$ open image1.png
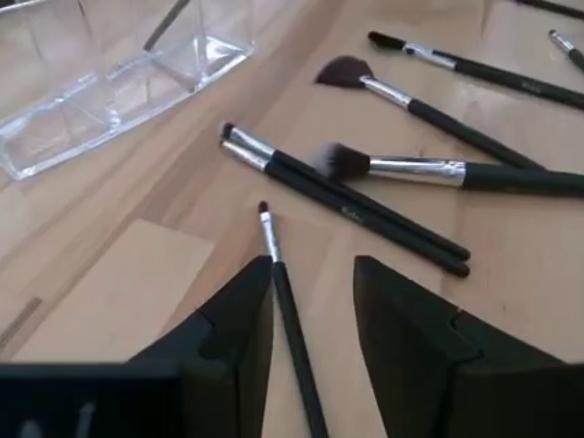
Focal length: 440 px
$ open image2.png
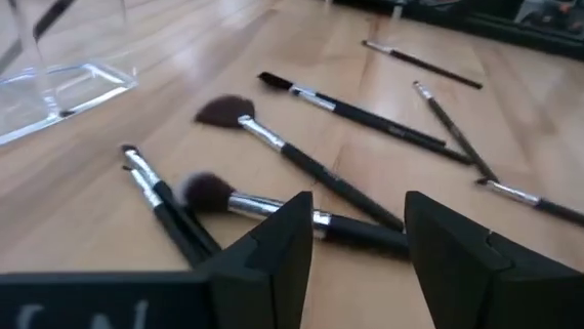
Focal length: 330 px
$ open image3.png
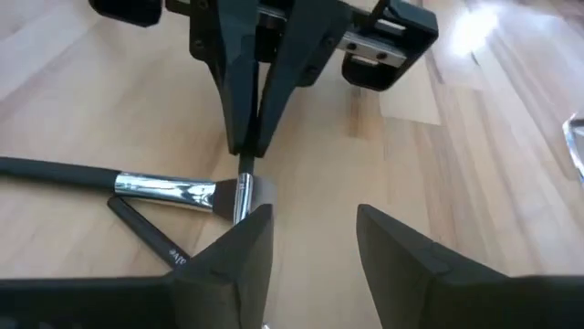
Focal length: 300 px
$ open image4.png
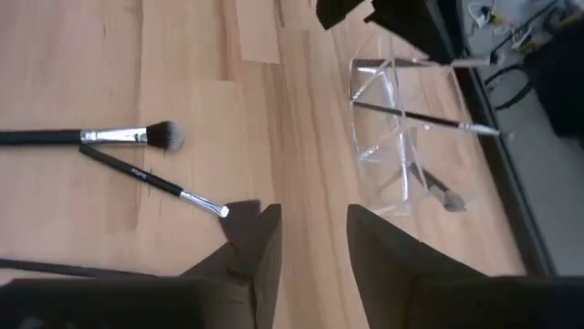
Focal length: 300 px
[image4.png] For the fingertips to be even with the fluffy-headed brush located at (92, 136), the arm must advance 12 cm.
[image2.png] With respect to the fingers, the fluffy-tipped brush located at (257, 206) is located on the left.
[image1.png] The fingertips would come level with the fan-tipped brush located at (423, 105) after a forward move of 17 cm.
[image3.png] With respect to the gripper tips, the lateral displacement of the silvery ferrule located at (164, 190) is 7 cm left.
